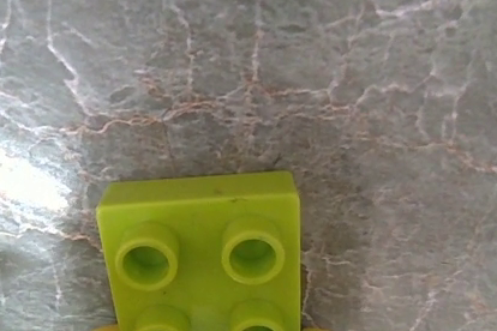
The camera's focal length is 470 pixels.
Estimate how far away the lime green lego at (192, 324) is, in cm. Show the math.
True size ≈ 3.0 cm
Edges: (120, 328), (300, 319)
Apparent size = √((300 − 120)² + (328 − 319)²) = 180 px
Distance = focal length × true size ÷ apparent size = 470 × 3.0 ÷ 180 = 7.8 cm
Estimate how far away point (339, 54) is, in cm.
7.2
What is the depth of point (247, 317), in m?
0.074
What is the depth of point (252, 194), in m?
0.072
